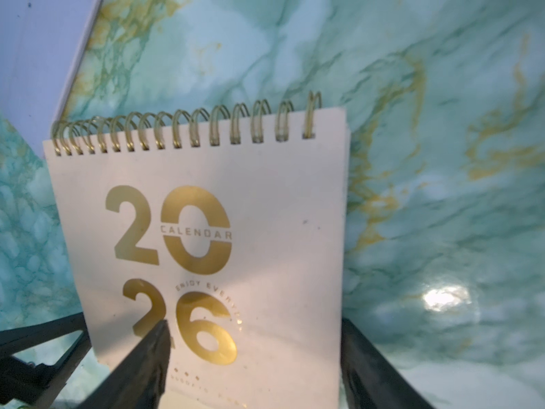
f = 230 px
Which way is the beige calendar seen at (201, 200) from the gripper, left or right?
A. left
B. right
A. left
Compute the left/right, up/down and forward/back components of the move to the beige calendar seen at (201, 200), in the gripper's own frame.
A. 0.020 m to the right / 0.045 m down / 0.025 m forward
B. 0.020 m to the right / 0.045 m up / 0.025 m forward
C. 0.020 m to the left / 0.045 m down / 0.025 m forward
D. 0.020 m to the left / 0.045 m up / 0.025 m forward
D. 0.020 m to the left / 0.045 m up / 0.025 m forward
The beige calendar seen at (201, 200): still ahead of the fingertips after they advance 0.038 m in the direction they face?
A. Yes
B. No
B. No
